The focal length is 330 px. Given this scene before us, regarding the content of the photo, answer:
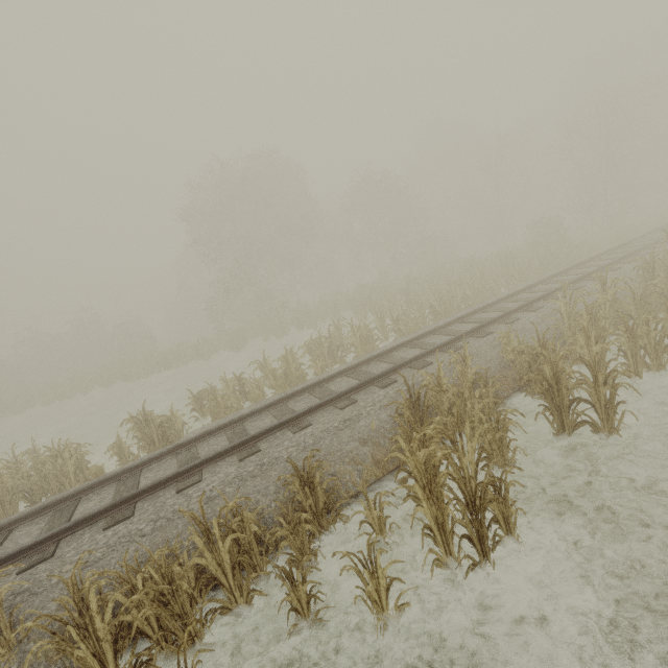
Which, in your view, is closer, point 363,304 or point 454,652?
point 454,652

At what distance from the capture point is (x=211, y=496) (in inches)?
240

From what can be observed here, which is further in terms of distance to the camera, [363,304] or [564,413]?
[363,304]

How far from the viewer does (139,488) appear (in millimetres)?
6449

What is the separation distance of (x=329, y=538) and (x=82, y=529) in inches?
179

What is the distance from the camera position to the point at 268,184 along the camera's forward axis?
92.5 feet

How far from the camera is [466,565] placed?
4473 mm

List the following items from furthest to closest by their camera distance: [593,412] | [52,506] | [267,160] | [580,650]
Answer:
1. [267,160]
2. [52,506]
3. [593,412]
4. [580,650]

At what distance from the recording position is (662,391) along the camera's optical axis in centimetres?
659

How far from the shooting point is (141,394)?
2231 cm

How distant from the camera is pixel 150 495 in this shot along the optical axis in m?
6.56

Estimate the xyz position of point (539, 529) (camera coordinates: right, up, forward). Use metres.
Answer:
(2.85, -2.72, 4.64)

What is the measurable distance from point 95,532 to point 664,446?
31.6ft

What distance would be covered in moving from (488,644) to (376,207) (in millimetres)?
32594

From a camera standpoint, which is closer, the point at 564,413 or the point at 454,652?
the point at 454,652

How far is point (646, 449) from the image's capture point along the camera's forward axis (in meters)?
5.39

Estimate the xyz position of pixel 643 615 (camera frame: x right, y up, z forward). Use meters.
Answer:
(3.15, -2.86, 3.40)

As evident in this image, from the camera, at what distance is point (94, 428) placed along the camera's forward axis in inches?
686

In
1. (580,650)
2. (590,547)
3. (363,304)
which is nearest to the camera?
(580,650)

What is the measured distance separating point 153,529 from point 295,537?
108 inches

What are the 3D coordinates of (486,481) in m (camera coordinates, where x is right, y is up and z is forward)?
(1.81, -1.75, 3.95)
